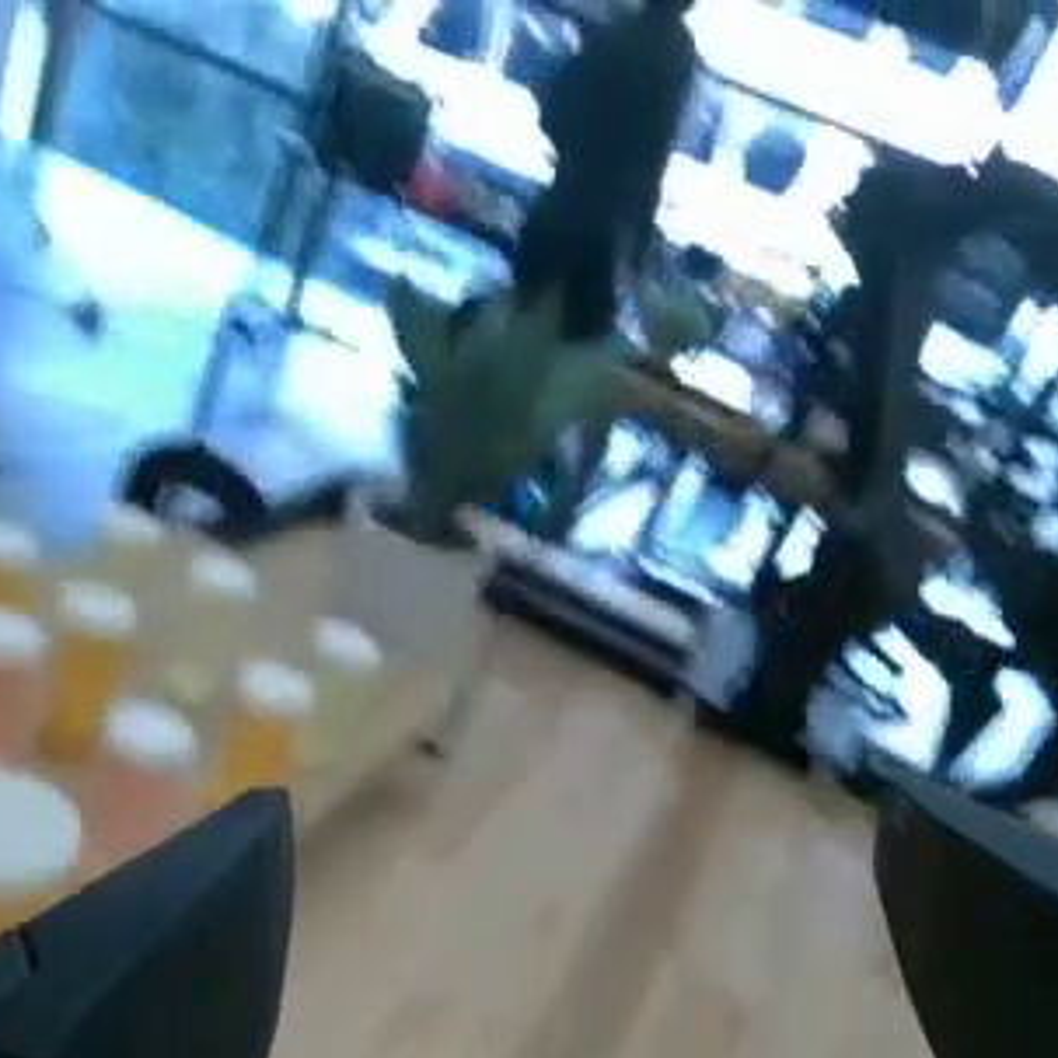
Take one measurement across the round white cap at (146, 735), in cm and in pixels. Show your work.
Physical size: about 2.6 cm
Edge pixels: (106, 735), (193, 735)
Apparent size = 193 - 106 = 87 px
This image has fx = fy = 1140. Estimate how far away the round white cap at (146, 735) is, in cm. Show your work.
Distance = focal length * physical size / apparent size = 1140 * 2.6 / 87 = 34.1 cm
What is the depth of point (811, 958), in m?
0.581
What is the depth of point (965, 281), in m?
0.721
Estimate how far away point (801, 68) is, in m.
3.064
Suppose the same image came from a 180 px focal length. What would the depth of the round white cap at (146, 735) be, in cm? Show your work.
Distance = focal length * physical size / apparent size = 180 * 2.6 / 87 = 5.4 cm
